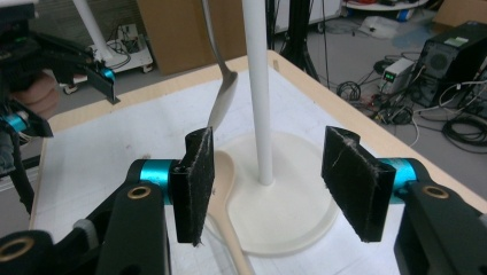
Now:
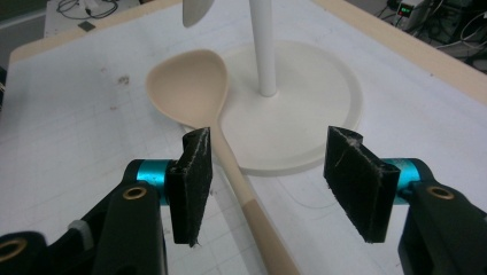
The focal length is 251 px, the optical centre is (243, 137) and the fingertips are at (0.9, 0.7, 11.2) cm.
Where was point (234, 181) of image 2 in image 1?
[237, 260]
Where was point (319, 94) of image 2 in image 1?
[308, 184]
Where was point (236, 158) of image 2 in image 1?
[239, 241]
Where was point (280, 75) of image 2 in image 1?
[276, 165]
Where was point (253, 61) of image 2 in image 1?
[254, 148]
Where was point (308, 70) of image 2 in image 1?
[299, 161]
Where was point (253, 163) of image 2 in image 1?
[253, 246]
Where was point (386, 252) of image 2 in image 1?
out of view
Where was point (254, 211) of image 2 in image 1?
out of view
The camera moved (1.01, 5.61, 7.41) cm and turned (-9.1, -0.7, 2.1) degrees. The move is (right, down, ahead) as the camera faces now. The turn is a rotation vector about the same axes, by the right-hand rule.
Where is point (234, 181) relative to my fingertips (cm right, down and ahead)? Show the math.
In image 1: (237, 260)
Lens distortion: small, but the shift is too small to rely on once the turn is undone
Depth by eye ~ 21.7 cm
Right of the camera = (x - centre x) * depth / focal length = (234 - 243) * 21.7 / 251 = -0.8 cm
Down from the camera = (y - centre y) * depth / focal length = (181 - 137) * 21.7 / 251 = 3.8 cm
From the fingertips = (right, down, depth) - fingertips = (-0.8, 3.8, 21.7) - (0.9, 0.7, 11.2) = (-1.7, 3.1, 10.5) cm
Between the fingers? no
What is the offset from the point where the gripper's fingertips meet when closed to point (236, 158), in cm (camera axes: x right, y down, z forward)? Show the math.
In image 1: (239, 241)
Lens distortion: small
With the camera's turn undone = (239, 241) rotated by (9.1, 0.7, -2.1) degrees = (245, 197)
Parallax in y = 197 - 158 = 39 px
Pixels from centre = 197 - 137 = 60 px
Depth = (focal length * move down - pixels from centre * move ahead) / parallax = (251 * 5.61 - 60 * 7.41) / 39 = (1408.11 - 444.6) / 39 = 963.51 / 39 = 24.7 cm
Right of the camera = (x - centre x) * depth / focal length = (236 - 243) * 24.7 / 251 = -0.7 cm
Down from the camera = (y - centre y) * depth / focal length = (158 - 137) * 24.7 / 251 = 2.1 cm
From the fingertips = (right, down, depth) - fingertips = (-0.7, 2.1, 24.7) - (0.9, 0.7, 11.2) = (-1.6, 1.4, 13.5) cm
Between the fingers? no
